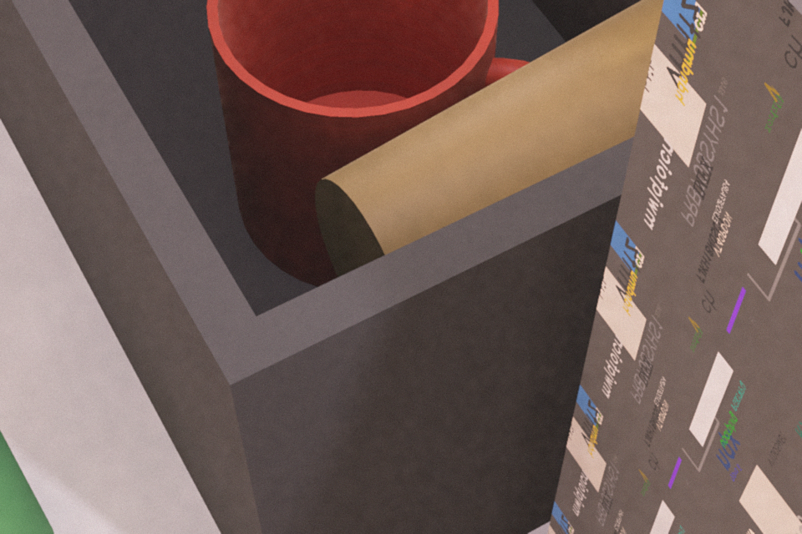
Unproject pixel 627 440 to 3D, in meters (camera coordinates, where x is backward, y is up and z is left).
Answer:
(-0.292, -0.034, -0.045)

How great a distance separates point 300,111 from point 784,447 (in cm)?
20.4

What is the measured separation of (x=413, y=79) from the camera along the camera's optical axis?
1.657ft

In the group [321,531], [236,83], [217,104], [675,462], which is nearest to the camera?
[675,462]

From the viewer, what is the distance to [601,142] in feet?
1.188

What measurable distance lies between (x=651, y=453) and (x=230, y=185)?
0.249m

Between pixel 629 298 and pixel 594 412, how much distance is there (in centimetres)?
4.8

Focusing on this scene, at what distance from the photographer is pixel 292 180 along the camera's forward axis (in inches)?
17.02

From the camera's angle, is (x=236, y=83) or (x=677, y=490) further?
(x=236, y=83)

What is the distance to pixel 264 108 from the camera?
410 millimetres

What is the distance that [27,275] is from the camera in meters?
0.486

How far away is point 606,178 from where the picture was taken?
0.298m

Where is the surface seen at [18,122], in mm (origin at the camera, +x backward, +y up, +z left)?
(-452, 44, 116)

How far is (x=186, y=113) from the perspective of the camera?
0.517 m

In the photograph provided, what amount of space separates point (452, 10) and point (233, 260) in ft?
0.353

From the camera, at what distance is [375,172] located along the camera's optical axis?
36.1 cm

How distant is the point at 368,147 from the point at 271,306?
85mm

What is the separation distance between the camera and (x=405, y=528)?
381mm

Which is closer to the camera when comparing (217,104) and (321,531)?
(321,531)

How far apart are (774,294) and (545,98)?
16.2 centimetres

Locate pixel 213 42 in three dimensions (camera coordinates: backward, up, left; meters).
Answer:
(-0.415, 0.063, 0.052)

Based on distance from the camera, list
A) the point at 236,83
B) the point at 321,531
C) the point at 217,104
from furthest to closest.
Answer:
the point at 217,104
the point at 236,83
the point at 321,531

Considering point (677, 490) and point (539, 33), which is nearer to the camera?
point (677, 490)
